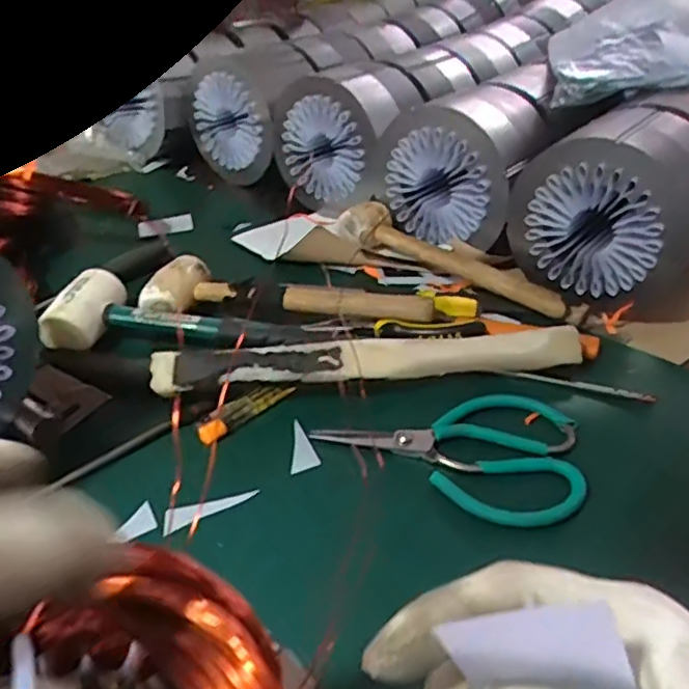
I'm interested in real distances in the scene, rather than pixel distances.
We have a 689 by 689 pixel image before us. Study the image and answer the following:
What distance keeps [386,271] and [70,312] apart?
307 millimetres

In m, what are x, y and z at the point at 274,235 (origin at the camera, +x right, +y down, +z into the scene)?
(-0.075, -0.118, 0.695)

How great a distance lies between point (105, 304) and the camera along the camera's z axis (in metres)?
0.563

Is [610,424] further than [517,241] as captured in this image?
No

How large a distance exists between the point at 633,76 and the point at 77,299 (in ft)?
1.858

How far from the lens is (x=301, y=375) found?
483 mm

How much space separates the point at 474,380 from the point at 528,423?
58mm

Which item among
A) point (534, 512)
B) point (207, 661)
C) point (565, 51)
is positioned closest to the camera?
point (207, 661)

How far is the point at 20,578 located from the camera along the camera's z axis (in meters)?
0.130

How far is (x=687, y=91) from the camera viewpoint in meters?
0.599

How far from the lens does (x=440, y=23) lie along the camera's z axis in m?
1.051

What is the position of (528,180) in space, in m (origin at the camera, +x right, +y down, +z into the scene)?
(0.165, -0.148, 0.581)

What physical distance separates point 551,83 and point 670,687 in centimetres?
63.7

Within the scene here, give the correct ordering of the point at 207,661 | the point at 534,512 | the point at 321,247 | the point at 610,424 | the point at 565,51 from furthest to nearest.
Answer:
1. the point at 565,51
2. the point at 321,247
3. the point at 610,424
4. the point at 534,512
5. the point at 207,661

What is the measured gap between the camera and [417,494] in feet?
1.421

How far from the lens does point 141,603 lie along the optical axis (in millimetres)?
163

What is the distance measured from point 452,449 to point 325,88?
43.1 cm

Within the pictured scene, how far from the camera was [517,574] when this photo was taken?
19.0 cm

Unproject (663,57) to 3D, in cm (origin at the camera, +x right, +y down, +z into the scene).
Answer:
(32.9, -29.6, 66.6)

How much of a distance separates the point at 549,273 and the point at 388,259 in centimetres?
15.6

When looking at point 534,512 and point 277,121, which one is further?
point 277,121

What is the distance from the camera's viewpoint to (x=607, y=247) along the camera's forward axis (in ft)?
1.835

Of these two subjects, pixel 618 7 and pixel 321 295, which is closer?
pixel 321 295
